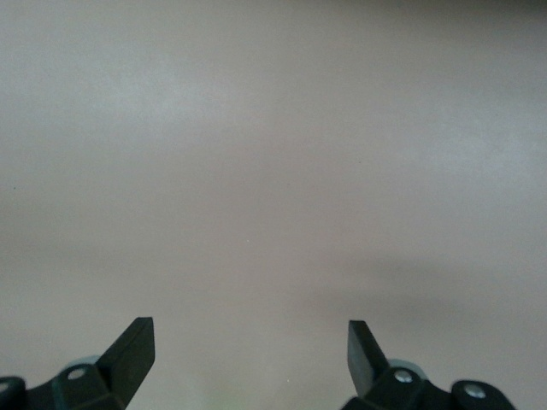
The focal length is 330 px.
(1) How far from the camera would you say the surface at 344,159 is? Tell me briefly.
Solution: The z-distance from the camera to the surface at 344,159 is 57.4 centimetres.
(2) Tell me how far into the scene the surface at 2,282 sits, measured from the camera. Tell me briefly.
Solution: Seen from the camera, the surface at 2,282 lies at a depth of 62.2 centimetres.
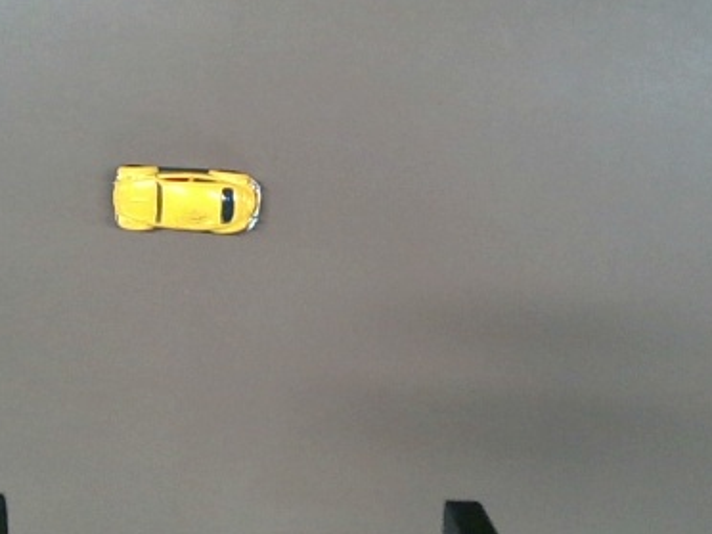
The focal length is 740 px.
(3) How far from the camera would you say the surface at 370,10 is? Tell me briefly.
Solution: The z-distance from the camera to the surface at 370,10 is 54.0 centimetres.
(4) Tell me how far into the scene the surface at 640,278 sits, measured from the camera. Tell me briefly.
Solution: Seen from the camera, the surface at 640,278 lies at a depth of 60.9 centimetres.
